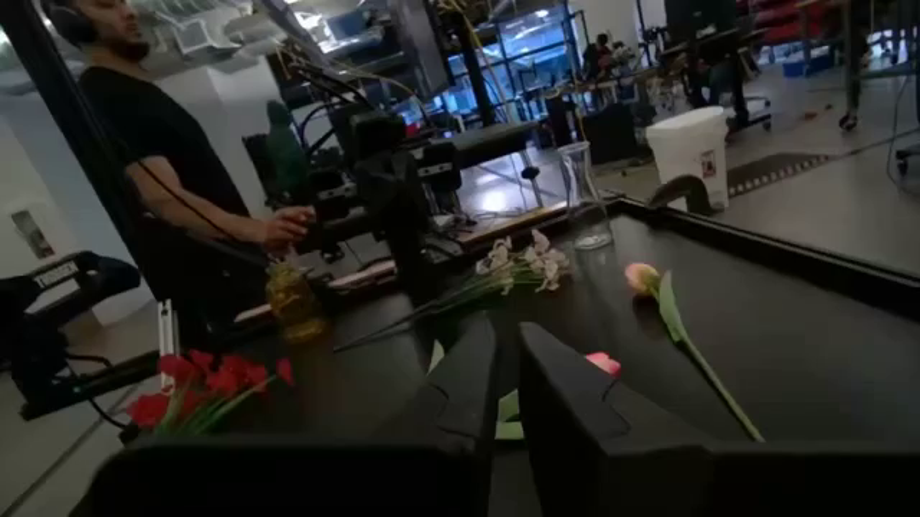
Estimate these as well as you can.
What's the forward offset of the pink tulip near x=643, y=279 from the fingertips along the tool axis in inches? Tell me briefly.

Close to 13.5 inches.

what's the side-to-side gap from the fingers to the pink tulip near x=643, y=279
In inches, please. Tell me briefly.

6.7 inches right, roughly.

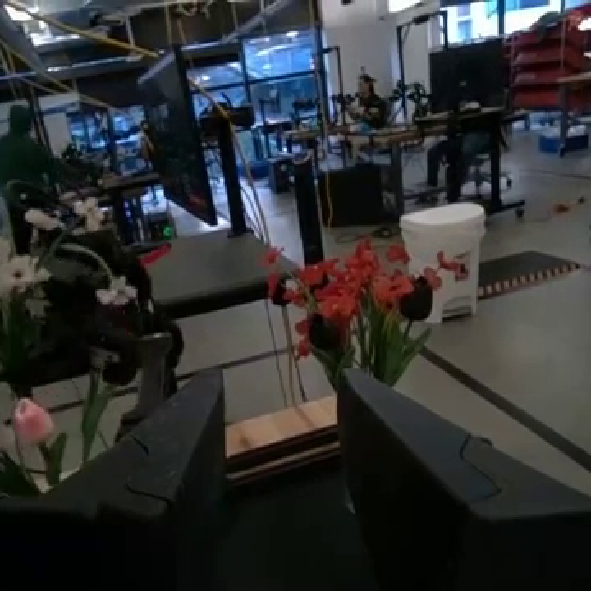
What's the forward offset of the pink tulip near x=35, y=426 from the fingertips along the tool axis in inches? Tell me briefly.

Close to 12.2 inches.

what's the side-to-side gap from the fingers to the pink tulip near x=35, y=426
In inches, please. Tell me briefly.

7.4 inches left, roughly.

